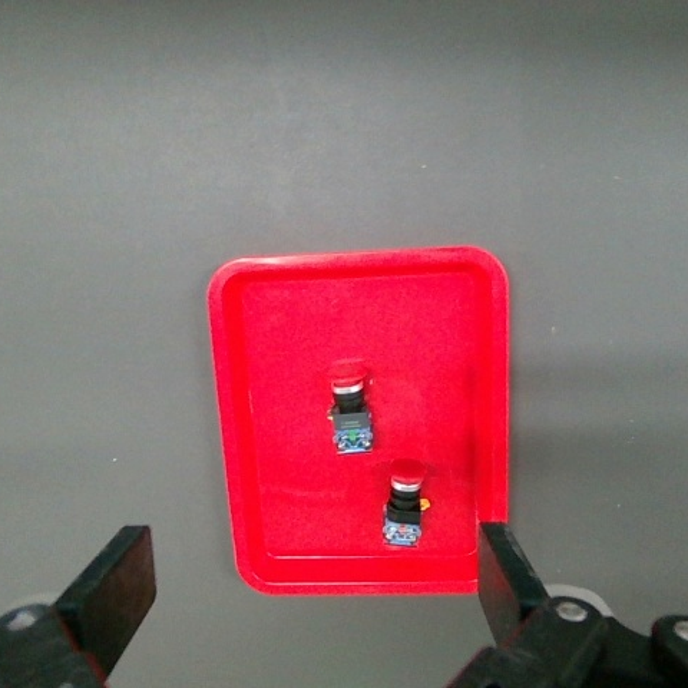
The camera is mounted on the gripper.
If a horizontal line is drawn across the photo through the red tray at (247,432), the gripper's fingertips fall below it.
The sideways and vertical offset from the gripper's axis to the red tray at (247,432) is 9 cm to the left and 5 cm down.
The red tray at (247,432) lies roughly 39 cm from the fingertips.
